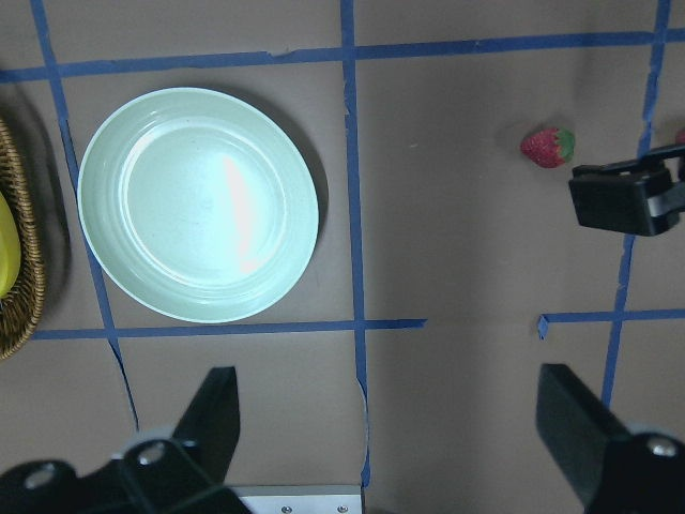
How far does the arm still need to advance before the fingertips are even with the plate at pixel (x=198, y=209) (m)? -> Approx. 0.278 meters.
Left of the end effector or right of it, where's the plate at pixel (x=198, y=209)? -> My answer: left.
